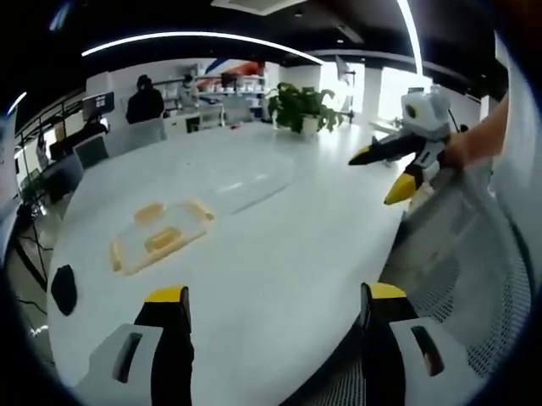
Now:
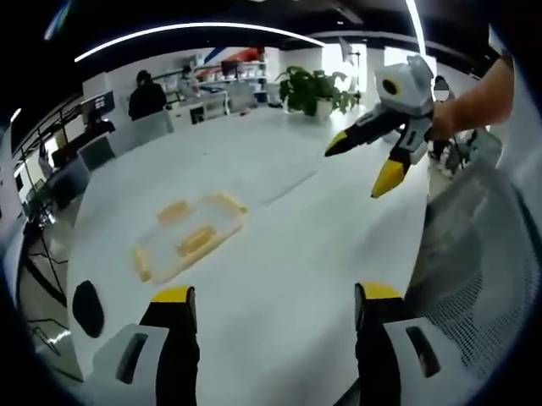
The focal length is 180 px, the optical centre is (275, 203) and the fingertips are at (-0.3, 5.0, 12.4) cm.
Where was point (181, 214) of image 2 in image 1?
[155, 215]
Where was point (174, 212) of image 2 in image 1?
[149, 213]
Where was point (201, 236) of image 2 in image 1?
[165, 236]
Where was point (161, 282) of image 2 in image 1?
[129, 273]
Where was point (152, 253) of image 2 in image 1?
[125, 248]
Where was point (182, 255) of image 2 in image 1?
[149, 251]
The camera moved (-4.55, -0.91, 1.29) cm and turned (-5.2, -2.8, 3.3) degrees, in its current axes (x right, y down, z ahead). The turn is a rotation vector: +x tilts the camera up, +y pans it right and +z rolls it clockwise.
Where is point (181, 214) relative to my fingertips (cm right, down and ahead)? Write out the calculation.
Match in image 1: (155, 215)
Lens distortion: too large to triangulate
Depth by eye ≈ 28.1 cm
Right of the camera ≈ -16.2 cm
Down from the camera ≈ 1.8 cm
From the fingertips = (right, down, depth) - fingertips = (-16.2, 1.8, 28.1) - (-0.3, 5.0, 12.4) = (-15.9, -3.2, 15.7) cm
Between the fingers? no
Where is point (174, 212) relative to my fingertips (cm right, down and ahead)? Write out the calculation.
Match in image 1: (149, 213)
Lens distortion: too large to triangulate
Depth by eye ≈ 26.8 cm
Right of the camera ≈ -16.9 cm
Down from the camera ≈ 1.5 cm
From the fingertips = (right, down, depth) - fingertips = (-16.9, 1.5, 26.8) - (-0.3, 5.0, 12.4) = (-16.6, -3.5, 14.4) cm
Between the fingers? no
